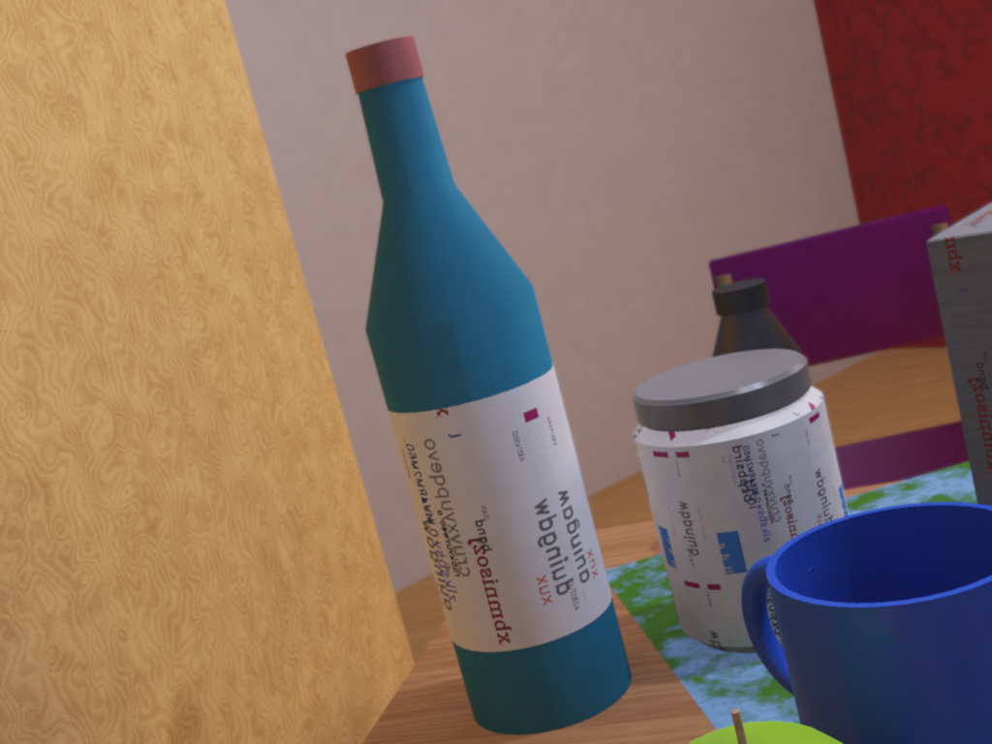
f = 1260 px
The z-distance from the camera to the jar at <732, 478> is 55 centimetres.
The distance of the jar at <732, 478> from the bottle at <481, 430> is about 11 centimetres.
The picture puts the bottle at <481, 430> at a depth of 52 centimetres.
Looking at pixel <804, 737> and pixel <521, 381>, what sits nearer the lens is pixel <804, 737>.
